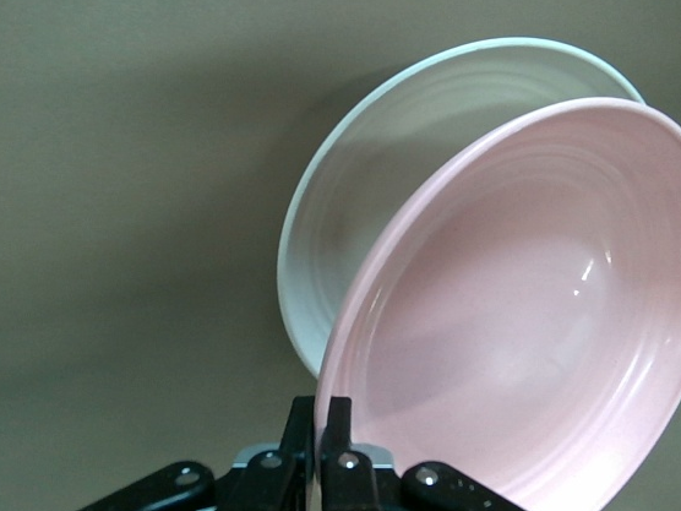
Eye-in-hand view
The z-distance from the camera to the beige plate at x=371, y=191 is 0.220 m.
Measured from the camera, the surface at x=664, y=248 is 0.189 m away.
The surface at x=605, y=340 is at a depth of 0.209 m.
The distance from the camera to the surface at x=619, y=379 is 0.212 m.
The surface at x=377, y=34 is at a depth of 0.194 m.
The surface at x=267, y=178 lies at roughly 0.210 m from the camera.
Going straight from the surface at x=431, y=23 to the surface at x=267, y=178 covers 0.096 m.
